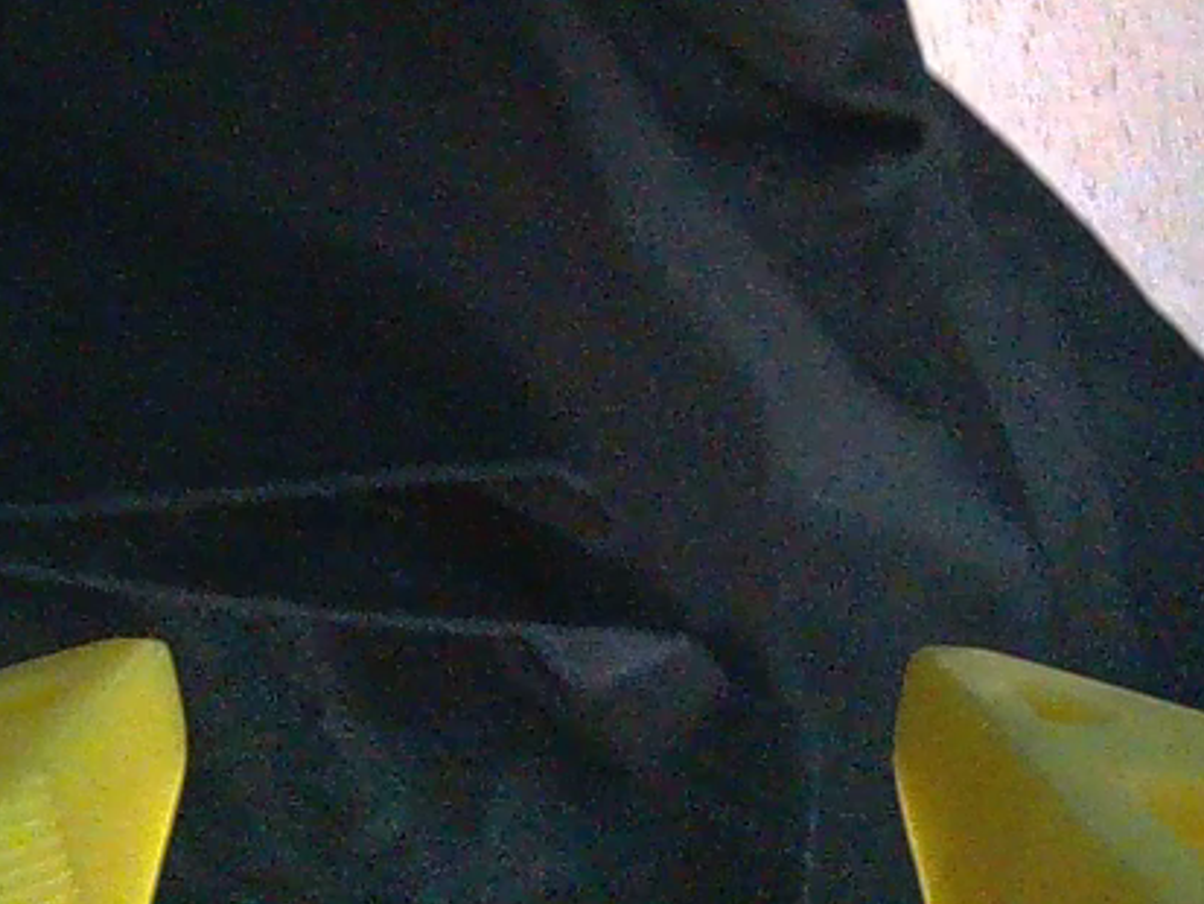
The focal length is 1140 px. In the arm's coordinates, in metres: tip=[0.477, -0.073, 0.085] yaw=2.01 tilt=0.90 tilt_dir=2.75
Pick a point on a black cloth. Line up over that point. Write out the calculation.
Black cloth: pixel (193, 39)
Going straight down, the gripper lands at: (184, 591)
Error right in the image ≈ -0.002 m
Error up in the image ≈ 0.069 m
Image right, in the arm's axes = (cos(yaw), sin(yaw)) = (cos(2.01), sin(2.01)) = (-0.425, 0.905)
Image up, in the arm's axes = (-sin(yaw), cos(yaw)) = (-0.905, -0.425)
Move = error right × image right + error up × image up = -0.002 × (-0.425, 0.905) + 0.069 × (-0.905, -0.425) = (-0.062, -0.031) m
New position = tip + move = (0.477, -0.073) + (-0.062, -0.031) = (0.415, -0.104) m
Distance to move = √((-0.062)² + (-0.031)²) = 0.069 m
Already lined up (within 0.02 m)? 0.069 ≥ 0.02, so no
